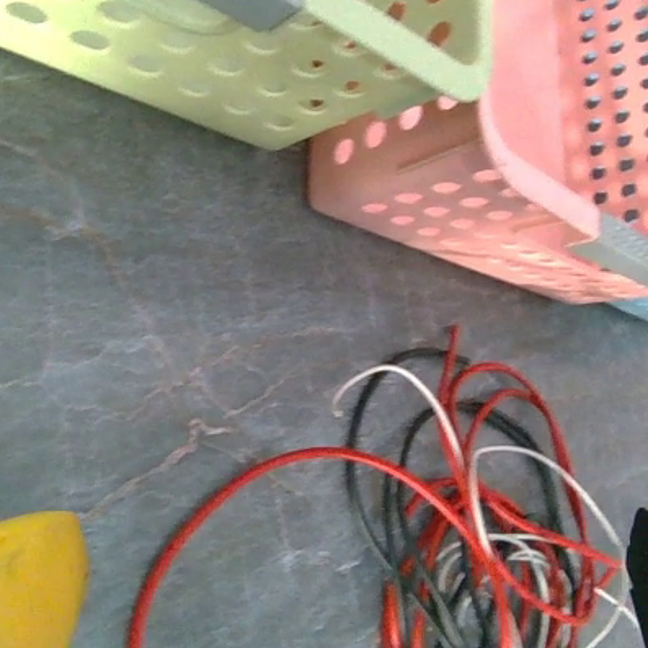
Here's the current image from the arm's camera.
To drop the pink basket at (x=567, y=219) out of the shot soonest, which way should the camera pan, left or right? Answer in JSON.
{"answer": "left"}
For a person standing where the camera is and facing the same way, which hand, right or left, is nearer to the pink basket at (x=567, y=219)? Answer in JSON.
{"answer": "right"}
